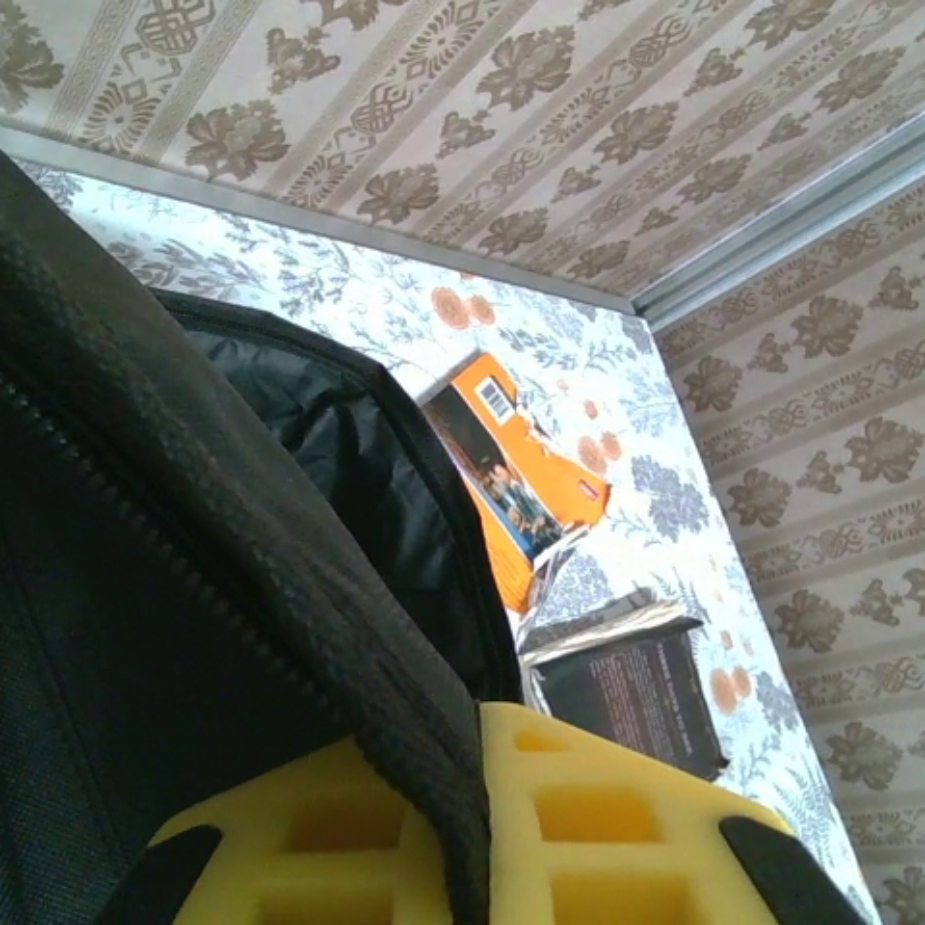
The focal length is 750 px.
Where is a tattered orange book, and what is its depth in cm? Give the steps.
Position in the image: (536, 500)
Edge pixels: (426, 399), (559, 546)
Apparent size = √((559 − 426)² + (546 − 399)²) = 198 px
Real size ≈ 14.6 cm
Distance from the camera = focal length × real size / apparent size = 750 × 14.6 / 198 = 55.3 cm
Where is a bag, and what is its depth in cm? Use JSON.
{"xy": [95, 463], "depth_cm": 6.2}
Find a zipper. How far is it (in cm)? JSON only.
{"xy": [424, 453], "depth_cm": 31.1}
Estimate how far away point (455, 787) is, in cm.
6.1
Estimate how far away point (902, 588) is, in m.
0.735
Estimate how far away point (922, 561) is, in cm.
72.3
